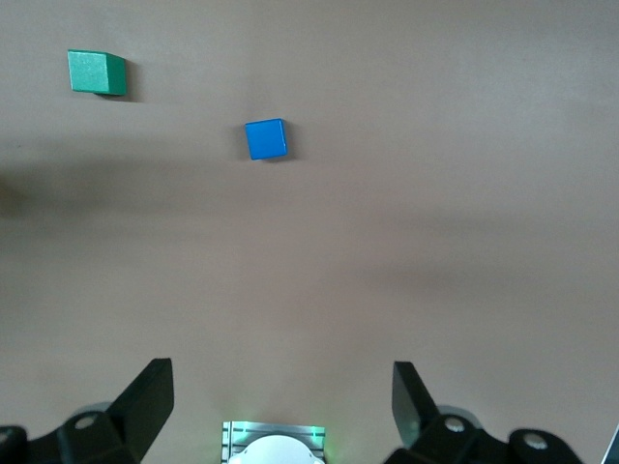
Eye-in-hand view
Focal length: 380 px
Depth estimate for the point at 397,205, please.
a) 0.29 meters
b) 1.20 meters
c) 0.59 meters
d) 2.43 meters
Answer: c
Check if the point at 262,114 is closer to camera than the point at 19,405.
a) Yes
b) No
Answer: a
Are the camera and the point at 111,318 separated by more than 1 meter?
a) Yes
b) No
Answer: b
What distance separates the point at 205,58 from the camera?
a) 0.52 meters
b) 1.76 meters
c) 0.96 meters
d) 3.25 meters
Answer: a
